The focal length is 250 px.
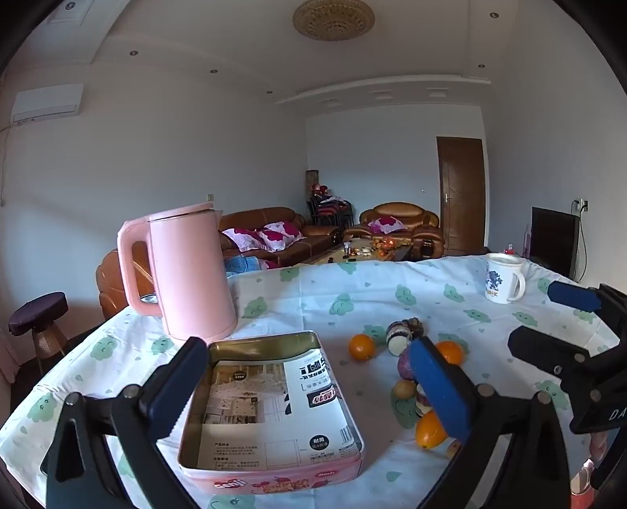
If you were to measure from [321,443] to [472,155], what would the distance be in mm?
4756

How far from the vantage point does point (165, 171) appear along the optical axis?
2.226m

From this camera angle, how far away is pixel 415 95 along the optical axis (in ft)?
10.775

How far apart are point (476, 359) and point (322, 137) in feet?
16.445

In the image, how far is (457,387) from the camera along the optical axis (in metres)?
0.066

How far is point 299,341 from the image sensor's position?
31.9 cm

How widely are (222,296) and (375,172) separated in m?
4.416

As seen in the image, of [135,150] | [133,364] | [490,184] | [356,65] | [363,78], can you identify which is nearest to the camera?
[133,364]

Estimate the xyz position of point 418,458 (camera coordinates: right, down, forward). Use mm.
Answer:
(98, 184, 148)

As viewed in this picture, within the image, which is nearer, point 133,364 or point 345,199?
point 133,364

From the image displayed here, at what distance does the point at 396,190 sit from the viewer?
4182mm

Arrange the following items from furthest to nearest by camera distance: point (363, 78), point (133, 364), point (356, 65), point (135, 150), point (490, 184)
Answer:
point (490, 184)
point (363, 78)
point (356, 65)
point (135, 150)
point (133, 364)

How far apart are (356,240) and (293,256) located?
801 millimetres

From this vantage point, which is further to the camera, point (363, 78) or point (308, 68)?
point (363, 78)

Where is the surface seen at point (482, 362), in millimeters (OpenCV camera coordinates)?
(242, 148, 260)

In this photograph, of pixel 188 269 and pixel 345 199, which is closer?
pixel 188 269

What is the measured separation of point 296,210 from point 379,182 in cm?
164.7

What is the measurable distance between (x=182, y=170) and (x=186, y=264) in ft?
8.743

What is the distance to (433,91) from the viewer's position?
3.022 metres

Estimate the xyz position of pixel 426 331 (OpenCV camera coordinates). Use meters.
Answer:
(0.190, 0.128, 0.363)

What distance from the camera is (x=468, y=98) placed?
9.613 ft

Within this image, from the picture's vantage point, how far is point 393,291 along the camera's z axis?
1.675ft

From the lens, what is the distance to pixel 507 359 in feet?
0.817
